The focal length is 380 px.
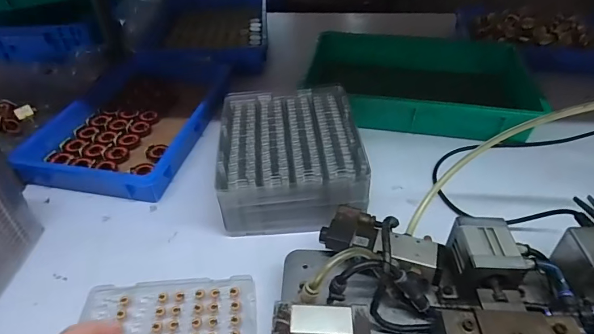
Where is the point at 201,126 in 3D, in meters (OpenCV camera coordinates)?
(-0.180, -0.076, 0.710)

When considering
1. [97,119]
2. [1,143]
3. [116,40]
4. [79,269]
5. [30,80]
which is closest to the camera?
[79,269]

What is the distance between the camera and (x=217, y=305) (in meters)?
0.456

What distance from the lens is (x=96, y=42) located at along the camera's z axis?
2.983 feet

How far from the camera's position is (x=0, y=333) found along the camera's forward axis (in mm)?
445

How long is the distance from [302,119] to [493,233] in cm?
31.2

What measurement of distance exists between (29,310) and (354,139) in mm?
472

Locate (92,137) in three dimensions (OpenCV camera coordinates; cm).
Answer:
(-37.3, -5.4, 68.4)

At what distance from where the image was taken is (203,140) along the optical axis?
0.710 metres

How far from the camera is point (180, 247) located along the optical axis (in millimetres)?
533

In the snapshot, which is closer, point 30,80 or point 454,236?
point 454,236

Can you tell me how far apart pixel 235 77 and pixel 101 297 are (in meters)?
0.526

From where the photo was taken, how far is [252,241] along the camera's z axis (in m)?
0.532

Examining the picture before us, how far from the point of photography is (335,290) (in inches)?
14.74

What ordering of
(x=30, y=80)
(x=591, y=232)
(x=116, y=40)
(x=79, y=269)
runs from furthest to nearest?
1. (x=116, y=40)
2. (x=30, y=80)
3. (x=79, y=269)
4. (x=591, y=232)

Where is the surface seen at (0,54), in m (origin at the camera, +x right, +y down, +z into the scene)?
(-0.737, -0.279, 0.926)

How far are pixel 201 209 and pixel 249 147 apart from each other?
5.03 inches

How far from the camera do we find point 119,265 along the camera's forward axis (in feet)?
1.682

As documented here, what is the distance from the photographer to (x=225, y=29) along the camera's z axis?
3.480 feet

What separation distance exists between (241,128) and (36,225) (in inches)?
13.07

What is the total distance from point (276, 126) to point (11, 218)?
14.99 inches

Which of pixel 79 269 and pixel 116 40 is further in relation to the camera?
pixel 116 40

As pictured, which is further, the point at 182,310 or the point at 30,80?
the point at 30,80
